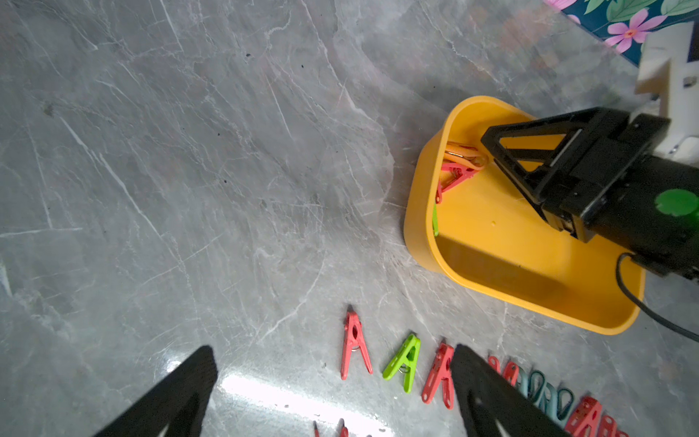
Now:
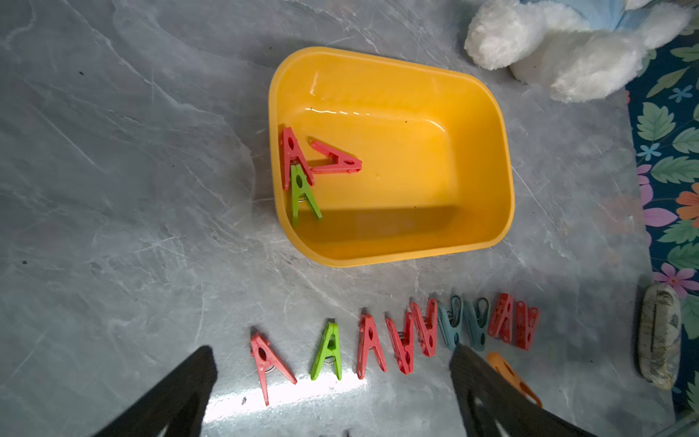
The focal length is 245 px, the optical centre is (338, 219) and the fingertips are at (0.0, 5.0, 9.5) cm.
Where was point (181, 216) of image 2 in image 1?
[330, 191]
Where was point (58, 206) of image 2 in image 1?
[257, 151]
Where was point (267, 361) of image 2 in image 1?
[356, 340]
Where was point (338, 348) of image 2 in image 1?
[415, 362]
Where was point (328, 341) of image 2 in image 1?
[409, 351]
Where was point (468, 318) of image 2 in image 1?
[546, 401]
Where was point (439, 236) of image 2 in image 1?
[536, 301]
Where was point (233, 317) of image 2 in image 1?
[339, 289]
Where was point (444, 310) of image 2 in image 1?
[524, 381]
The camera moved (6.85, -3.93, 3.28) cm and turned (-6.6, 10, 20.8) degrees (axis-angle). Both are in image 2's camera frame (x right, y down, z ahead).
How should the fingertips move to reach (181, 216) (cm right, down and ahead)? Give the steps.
Match in image 1: (330, 191)
Lens distortion: small
Corrected for the turn = (330, 191) rotated by (6.6, -10, -20.8) degrees = (272, 174)
Disparity in x = 272 - 181 = 91 px
Pixels from centre = 272 - 338 = -66 px
Depth = (focal length * move right - pixels from centre * move ahead) / disparity = (245 * 6.85 - (-66) * 3.28) / 91 = (1678.25 - (-216.48)) / 91 = 1894.73 / 91 = 20.8 cm
Right of the camera = (x - centre x) * depth / focal length = (181 - 338) * 20.8 / 245 = -13.3 cm
Down from the camera = (y - centre y) * depth / focal length = (216 - 219) * 20.8 / 245 = -0.3 cm
Offset = (right, down, depth) - fingertips = (-13.3, -0.3, 20.8) - (0.0, 5.0, 9.5) = (-13.3, -5.3, 11.3) cm
Between the fingers? no
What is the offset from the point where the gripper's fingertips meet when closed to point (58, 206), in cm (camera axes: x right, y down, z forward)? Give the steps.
Match in image 1: (257, 151)
Lens distortion: small
Corrected for the turn = (257, 151) rotated by (6.6, -10, -20.8) degrees = (176, 159)
Disparity in x = 176 - 58 = 118 px
Pixels from centre = 176 - 338 = -162 px
Depth = (focal length * move right - pixels from centre * move ahead) / disparity = (245 * 6.85 - (-162) * 3.28) / 118 = (1678.25 - (-531.36)) / 118 = 2209.61 / 118 = 18.7 cm
Right of the camera: about -21.5 cm
Down from the camera: about -0.9 cm
Offset = (right, down, depth) - fingertips = (-21.5, -0.9, 18.7) - (0.0, 5.0, 9.5) = (-21.5, -5.9, 9.2) cm
Between the fingers? no
